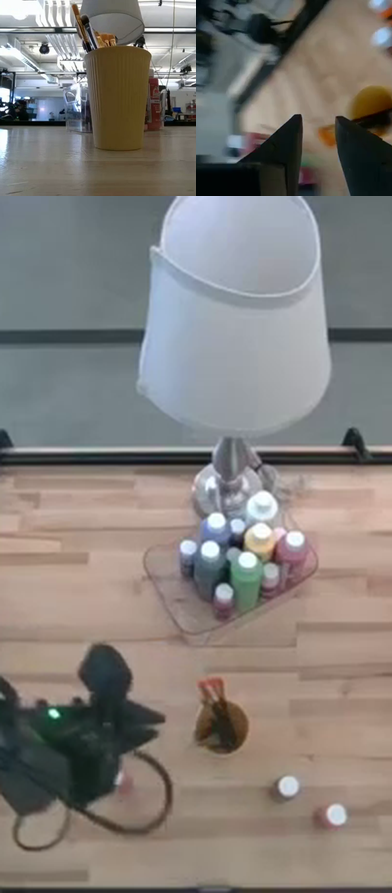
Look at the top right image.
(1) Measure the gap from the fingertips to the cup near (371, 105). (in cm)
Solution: Approximately 23.0 centimetres.
